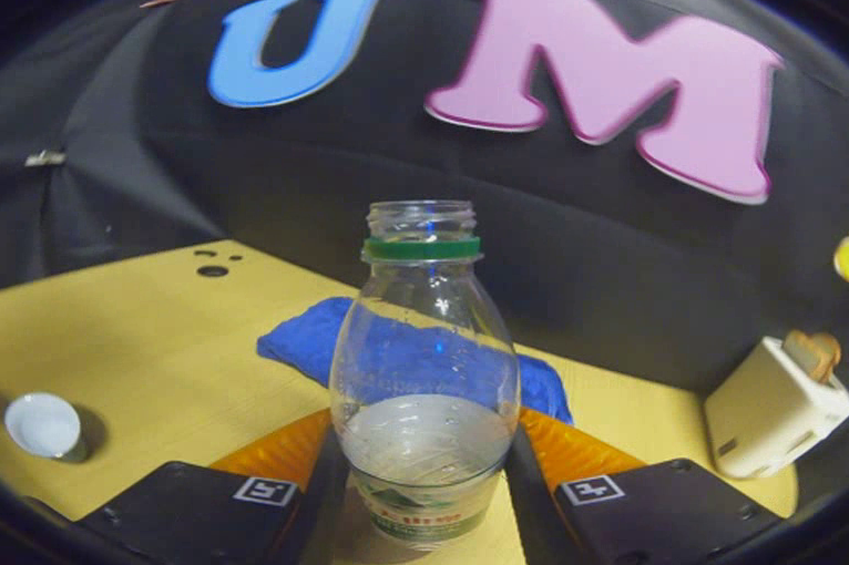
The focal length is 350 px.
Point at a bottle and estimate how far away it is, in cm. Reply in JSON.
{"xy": [426, 399], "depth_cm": 9.7}
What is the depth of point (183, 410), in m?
0.242
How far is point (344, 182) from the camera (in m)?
0.435
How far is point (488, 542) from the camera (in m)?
0.162
